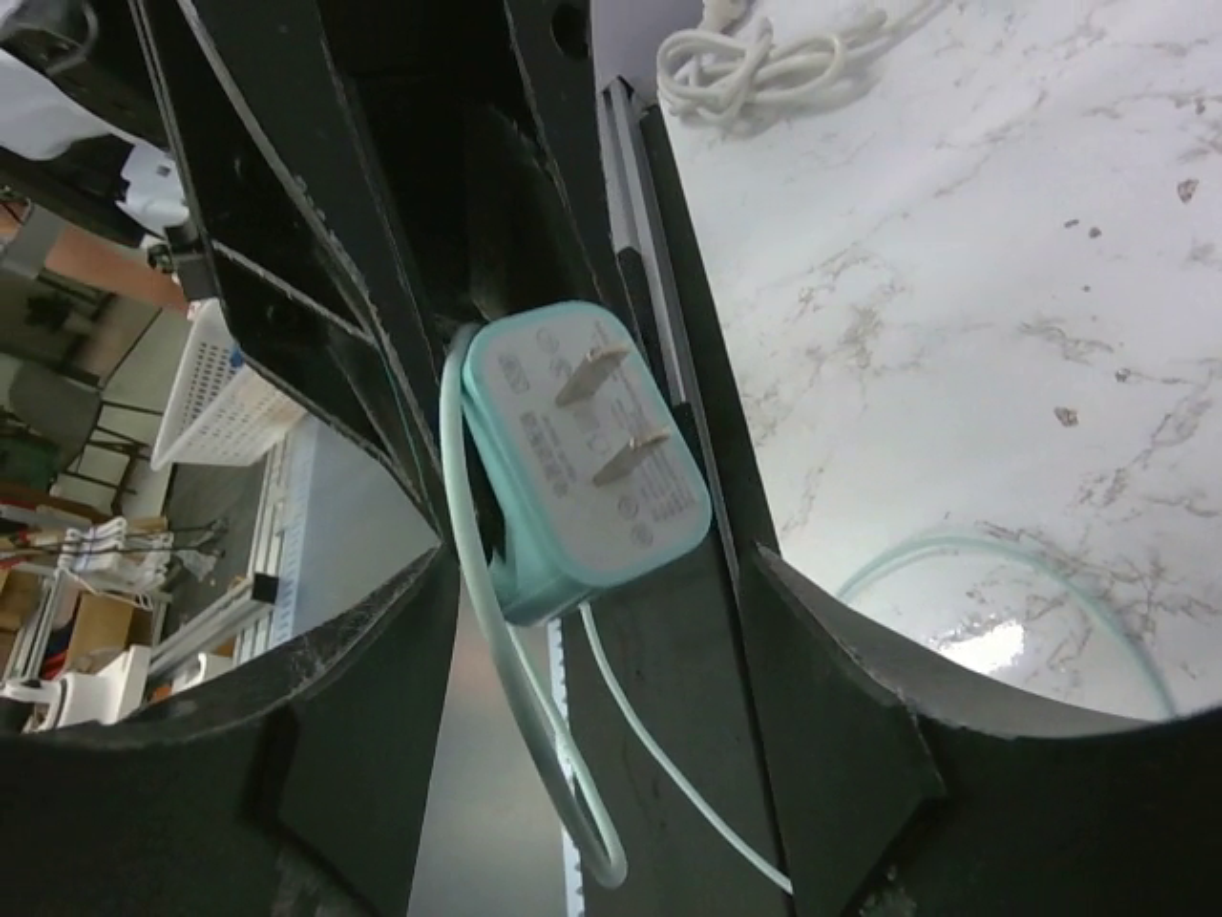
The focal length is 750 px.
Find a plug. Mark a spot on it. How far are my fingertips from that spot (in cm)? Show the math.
Where the fingertips would meet: at (597, 564), depth ≈ 14.9 cm
Plug: at (600, 491), depth ≈ 10.5 cm
Ahead = object depth − fingertip depth = 10.5 − 14.9 = -4.4 cm
Right of the fingertips ≈ 0.1 cm
Down from the fingertips ≈ -1.6 cm
Total distance = √(ahead² + right² + down²) = √((-4.4)² + 0.1² + (-1.6)²) = 4.7 cm
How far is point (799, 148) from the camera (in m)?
0.47
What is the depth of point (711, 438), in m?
0.43
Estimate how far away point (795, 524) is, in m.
0.37
